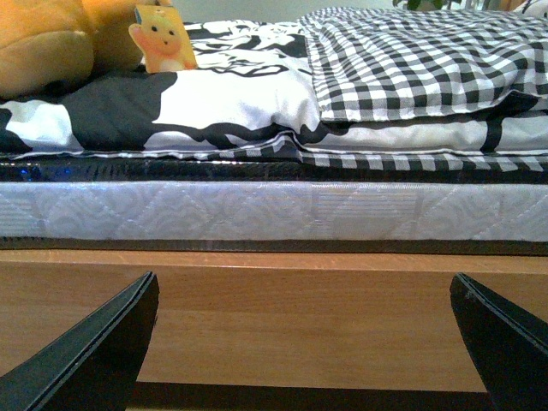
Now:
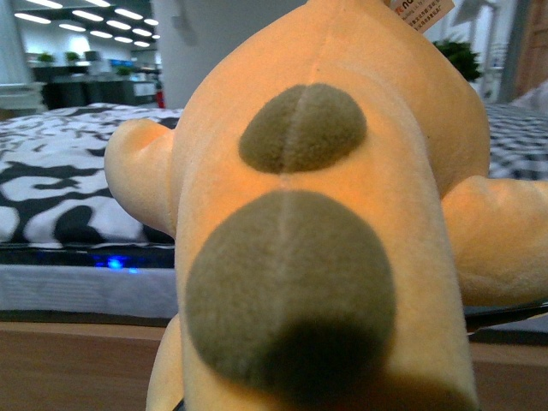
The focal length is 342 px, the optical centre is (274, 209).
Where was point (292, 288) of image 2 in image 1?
out of view
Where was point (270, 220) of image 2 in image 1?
out of view
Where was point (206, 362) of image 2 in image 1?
out of view
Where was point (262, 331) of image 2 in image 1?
out of view
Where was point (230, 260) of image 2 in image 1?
out of view
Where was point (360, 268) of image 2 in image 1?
out of view
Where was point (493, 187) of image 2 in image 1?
out of view
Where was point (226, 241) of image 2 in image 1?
out of view
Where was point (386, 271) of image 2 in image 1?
out of view
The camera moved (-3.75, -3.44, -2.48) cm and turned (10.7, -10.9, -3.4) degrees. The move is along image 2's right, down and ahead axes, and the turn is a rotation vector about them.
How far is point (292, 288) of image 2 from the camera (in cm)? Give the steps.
In image 1: out of view, so can't triangulate
Depth ~ 7.0 cm
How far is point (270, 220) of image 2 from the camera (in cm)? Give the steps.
In image 1: out of view, so can't triangulate
Depth ~ 7.9 cm
